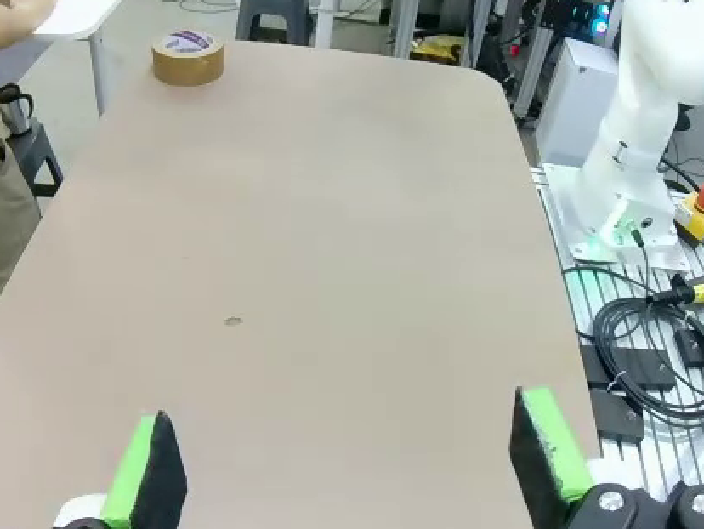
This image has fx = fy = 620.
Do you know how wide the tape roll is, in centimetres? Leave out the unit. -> 10.4
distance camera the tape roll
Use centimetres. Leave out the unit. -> 86.4
